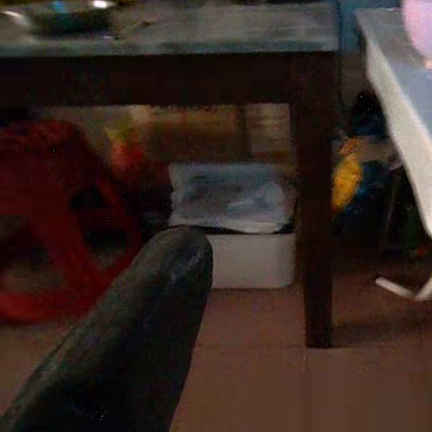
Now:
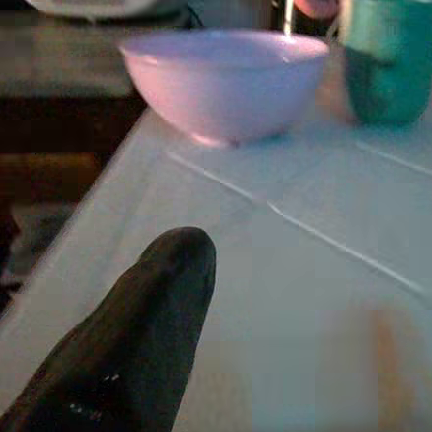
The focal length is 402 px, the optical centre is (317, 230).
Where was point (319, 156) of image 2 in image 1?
out of view
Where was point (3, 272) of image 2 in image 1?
[170, 216]
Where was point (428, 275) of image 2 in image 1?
out of view
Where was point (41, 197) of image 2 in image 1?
[194, 158]
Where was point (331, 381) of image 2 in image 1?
out of view
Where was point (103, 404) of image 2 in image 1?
on the gripper
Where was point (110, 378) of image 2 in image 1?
on the gripper
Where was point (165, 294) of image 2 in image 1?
on the gripper
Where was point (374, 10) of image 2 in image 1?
out of view
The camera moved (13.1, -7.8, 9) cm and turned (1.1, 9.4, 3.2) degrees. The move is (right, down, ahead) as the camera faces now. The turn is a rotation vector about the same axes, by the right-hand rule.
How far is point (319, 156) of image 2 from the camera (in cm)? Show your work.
Same point in image 1: out of view, so can't triangulate
Estimated depth: about 27.5 cm
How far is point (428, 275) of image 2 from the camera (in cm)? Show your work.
Same point in image 1: out of view, so can't triangulate
Estimated depth: about 17.9 cm
